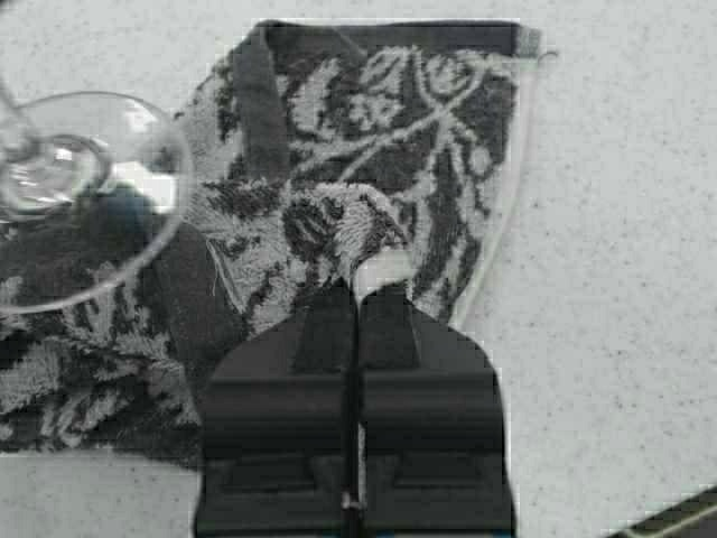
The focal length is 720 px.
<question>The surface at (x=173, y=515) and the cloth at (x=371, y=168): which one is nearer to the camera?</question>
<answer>surface at (x=173, y=515)</answer>
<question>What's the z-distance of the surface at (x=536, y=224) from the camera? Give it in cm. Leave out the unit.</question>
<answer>24.4</answer>
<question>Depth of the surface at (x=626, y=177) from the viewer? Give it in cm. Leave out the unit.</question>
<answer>25.0</answer>
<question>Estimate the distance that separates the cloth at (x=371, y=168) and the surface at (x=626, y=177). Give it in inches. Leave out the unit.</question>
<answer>3.5</answer>
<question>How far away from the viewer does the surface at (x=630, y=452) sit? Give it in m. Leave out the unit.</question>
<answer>0.205</answer>
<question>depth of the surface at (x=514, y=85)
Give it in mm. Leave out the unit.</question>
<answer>273</answer>
